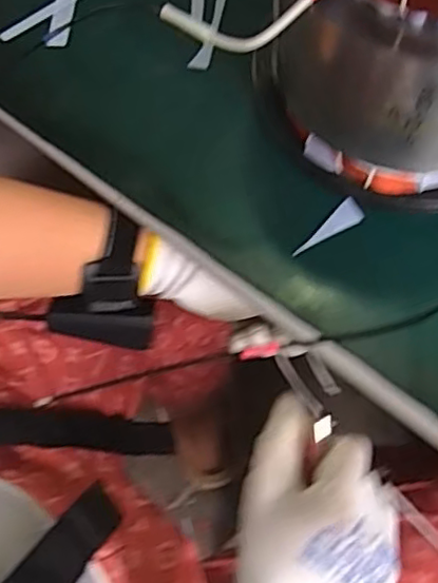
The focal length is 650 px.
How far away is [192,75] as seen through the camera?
417 millimetres

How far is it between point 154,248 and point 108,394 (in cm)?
23.8

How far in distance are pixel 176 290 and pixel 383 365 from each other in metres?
0.145

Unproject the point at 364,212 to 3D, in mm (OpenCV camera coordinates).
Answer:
(87, -48, 375)

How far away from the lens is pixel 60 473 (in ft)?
1.605

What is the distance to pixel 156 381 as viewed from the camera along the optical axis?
0.850m

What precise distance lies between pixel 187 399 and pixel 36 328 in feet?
1.056

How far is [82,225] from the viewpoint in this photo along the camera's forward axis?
1.296ft

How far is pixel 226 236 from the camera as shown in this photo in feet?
1.239

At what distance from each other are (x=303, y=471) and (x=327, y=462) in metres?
0.015

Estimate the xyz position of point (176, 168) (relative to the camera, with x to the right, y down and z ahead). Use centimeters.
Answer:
(-2.5, -7.7, 39.4)

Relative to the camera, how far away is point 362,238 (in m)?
0.370

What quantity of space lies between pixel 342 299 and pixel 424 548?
287 millimetres

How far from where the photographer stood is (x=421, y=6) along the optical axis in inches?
9.37

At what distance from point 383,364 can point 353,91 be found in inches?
6.02

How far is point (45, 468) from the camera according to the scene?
1.603 ft

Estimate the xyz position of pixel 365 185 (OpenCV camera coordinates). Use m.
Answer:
(0.084, -0.062, 0.360)

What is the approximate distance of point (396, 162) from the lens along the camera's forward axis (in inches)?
12.68
